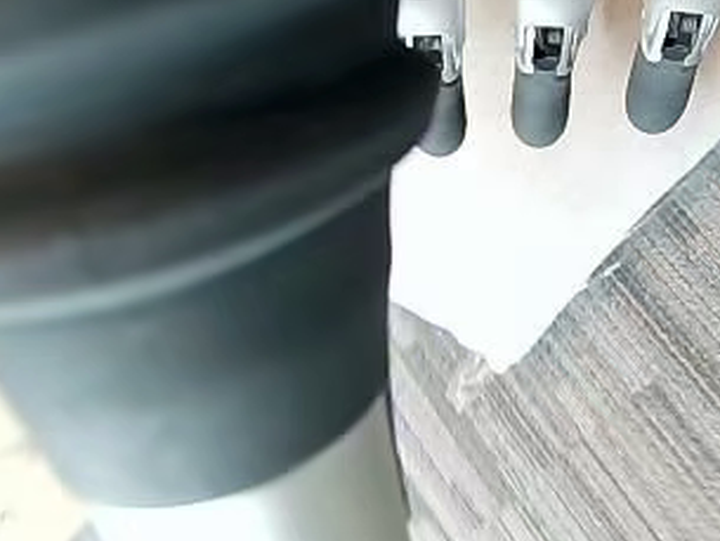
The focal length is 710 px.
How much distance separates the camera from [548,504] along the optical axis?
73.4cm

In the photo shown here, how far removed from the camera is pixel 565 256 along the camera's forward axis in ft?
1.954

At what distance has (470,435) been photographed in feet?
2.602

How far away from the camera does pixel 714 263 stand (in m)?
0.568

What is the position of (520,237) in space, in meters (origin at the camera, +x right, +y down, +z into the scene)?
(0.133, -0.026, 0.577)

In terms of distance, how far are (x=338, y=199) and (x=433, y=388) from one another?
776 mm

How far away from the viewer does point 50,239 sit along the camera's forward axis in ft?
0.191

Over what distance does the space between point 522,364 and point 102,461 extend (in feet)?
2.259

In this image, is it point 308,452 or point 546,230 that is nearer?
point 308,452

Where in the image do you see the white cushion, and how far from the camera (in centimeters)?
[539,220], 56.3 centimeters

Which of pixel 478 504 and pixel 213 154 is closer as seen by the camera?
pixel 213 154

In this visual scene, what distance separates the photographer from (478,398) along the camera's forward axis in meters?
0.778

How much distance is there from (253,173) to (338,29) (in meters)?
0.014

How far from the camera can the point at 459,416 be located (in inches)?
31.51

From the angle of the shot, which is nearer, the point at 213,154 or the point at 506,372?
the point at 213,154

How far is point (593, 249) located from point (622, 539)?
295 mm

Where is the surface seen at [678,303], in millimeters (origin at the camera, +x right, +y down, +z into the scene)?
(281, 32, 597)

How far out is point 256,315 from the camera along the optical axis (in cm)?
6.7
